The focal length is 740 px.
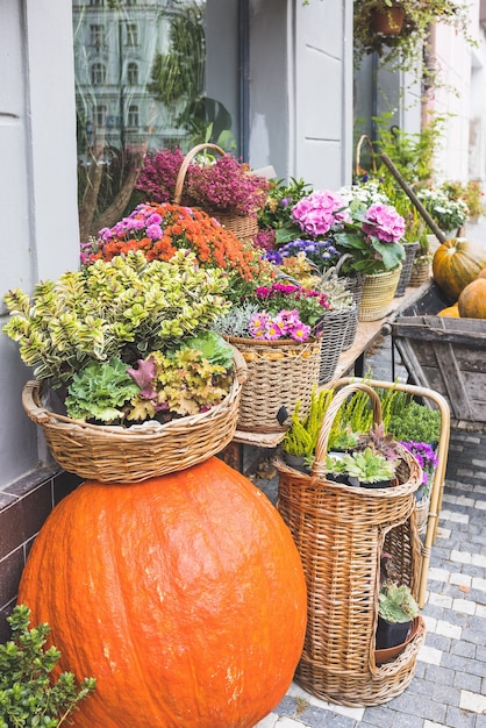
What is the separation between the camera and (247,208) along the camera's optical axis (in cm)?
374

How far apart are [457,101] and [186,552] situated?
44.7ft

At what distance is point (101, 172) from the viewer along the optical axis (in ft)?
12.5

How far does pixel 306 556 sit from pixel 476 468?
2327 mm

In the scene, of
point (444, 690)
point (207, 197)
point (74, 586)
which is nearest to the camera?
point (74, 586)

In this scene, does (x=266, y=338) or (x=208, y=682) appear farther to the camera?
(x=266, y=338)

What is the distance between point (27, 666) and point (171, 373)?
910mm

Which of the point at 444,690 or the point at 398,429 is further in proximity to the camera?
the point at 398,429

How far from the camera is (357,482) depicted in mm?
2561

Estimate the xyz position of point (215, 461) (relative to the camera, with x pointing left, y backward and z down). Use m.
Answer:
(0.09, -2.44, 0.32)

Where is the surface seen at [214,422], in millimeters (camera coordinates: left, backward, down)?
(86, -2223, 176)

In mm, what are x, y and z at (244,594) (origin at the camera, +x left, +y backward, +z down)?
(-5, -2207, 688)

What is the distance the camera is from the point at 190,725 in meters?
2.18

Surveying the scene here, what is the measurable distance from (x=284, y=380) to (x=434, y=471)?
3.31 feet

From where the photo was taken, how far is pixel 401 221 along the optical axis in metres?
4.07

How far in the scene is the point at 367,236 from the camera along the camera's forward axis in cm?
412

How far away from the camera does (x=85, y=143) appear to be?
12.0 feet

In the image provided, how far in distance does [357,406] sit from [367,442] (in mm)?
421

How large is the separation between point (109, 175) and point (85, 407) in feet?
6.74

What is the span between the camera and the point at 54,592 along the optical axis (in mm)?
2166

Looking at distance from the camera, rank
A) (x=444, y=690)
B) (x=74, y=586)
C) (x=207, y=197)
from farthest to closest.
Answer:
(x=207, y=197), (x=444, y=690), (x=74, y=586)

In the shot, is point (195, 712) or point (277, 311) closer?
point (195, 712)

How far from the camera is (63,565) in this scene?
7.13 ft
